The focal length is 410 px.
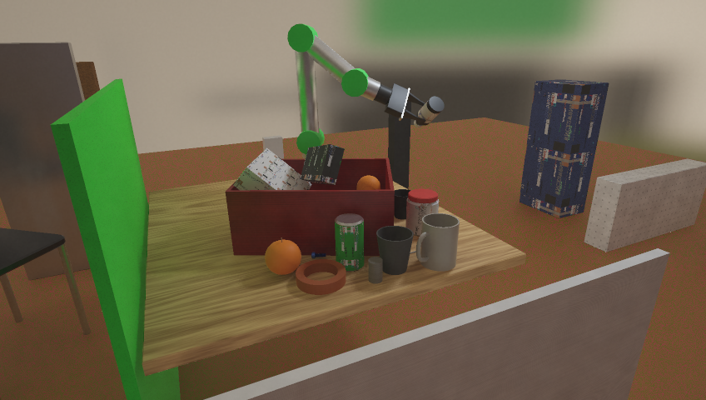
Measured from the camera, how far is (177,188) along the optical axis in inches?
59.88

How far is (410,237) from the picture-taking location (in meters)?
0.895

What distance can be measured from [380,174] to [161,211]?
2.347ft

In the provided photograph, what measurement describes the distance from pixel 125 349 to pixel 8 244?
1322 mm

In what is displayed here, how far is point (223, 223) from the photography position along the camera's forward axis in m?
1.207

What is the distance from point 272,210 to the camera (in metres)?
0.974

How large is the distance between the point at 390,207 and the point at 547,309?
1.411 ft

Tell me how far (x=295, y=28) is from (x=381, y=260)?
747mm

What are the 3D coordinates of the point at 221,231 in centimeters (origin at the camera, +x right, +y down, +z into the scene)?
(-37.4, 8.9, 115.8)

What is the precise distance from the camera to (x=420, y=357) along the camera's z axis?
1.718 feet

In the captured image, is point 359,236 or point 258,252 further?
point 258,252

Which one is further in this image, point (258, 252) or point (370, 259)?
point (258, 252)

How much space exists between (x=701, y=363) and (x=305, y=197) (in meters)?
1.670

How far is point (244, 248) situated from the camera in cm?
101.3

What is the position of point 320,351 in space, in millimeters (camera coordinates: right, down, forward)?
(-129, 610, 1636)

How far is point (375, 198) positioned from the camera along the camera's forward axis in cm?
95.3

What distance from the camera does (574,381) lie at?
71.4 centimetres

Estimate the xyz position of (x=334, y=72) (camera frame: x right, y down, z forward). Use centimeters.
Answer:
(-5.7, -38.6, 122.4)

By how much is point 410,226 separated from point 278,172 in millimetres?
385

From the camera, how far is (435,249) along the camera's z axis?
915mm

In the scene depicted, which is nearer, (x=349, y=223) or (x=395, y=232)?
(x=349, y=223)
